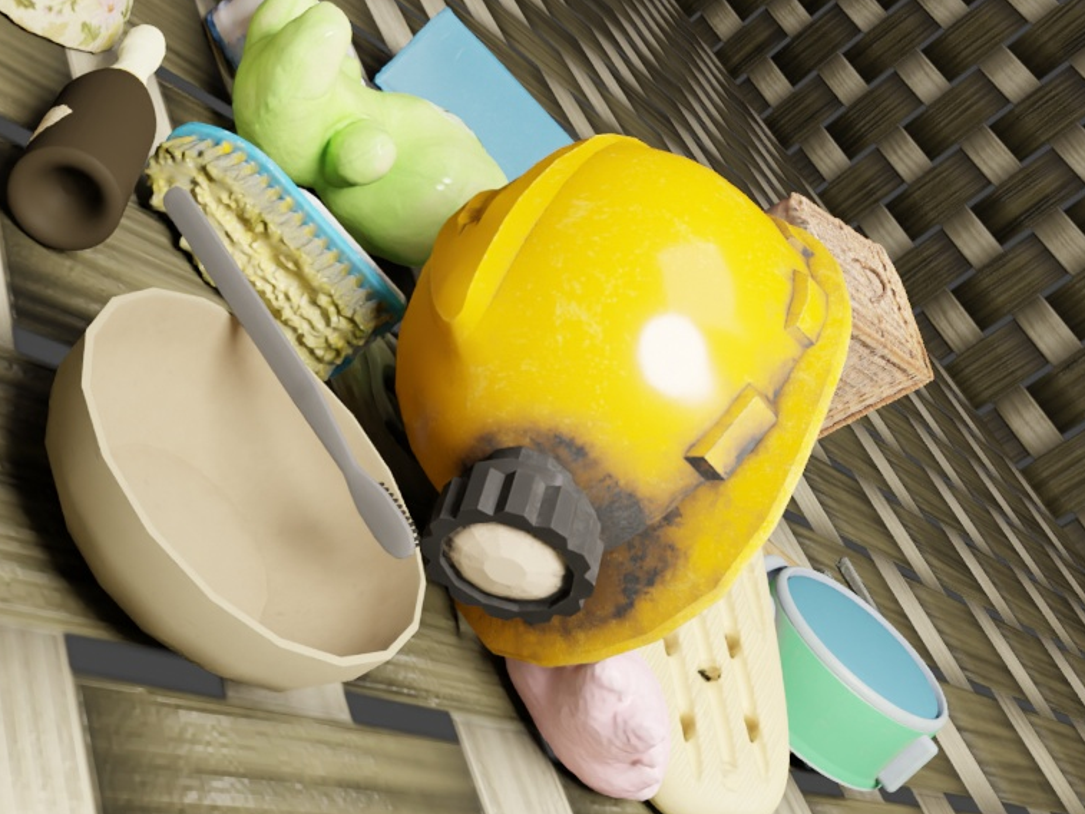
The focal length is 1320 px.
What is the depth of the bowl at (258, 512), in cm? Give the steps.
Opposite edges: (87, 326), (357, 678)
Physical size across the line of sight ≈ 15.3 cm
Size in the image = √((357 − 87)² + (678 − 326)²) = 444 px
Depth = focal length × physical size / size in the image = 1320 × 15.3 / 444 = 45.5 cm
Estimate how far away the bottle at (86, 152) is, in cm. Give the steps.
Opposite edges: (160, 31), (35, 240)
Physical size across the line of sight ≈ 10.9 cm
Size in the image = √((160 − 35)² + (240 − 31)²) = 244 px
Depth = focal length × physical size / size in the image = 1320 × 10.9 / 244 = 59.0 cm
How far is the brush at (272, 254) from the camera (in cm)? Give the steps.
Opposite edges: (169, 134), (371, 342)
Physical size across the line of sight ≈ 13.6 cm
Size in the image = √((371 − 169)² + (342 − 134)²) = 290 px
Depth = focal length × physical size / size in the image = 1320 × 13.6 / 290 = 61.9 cm
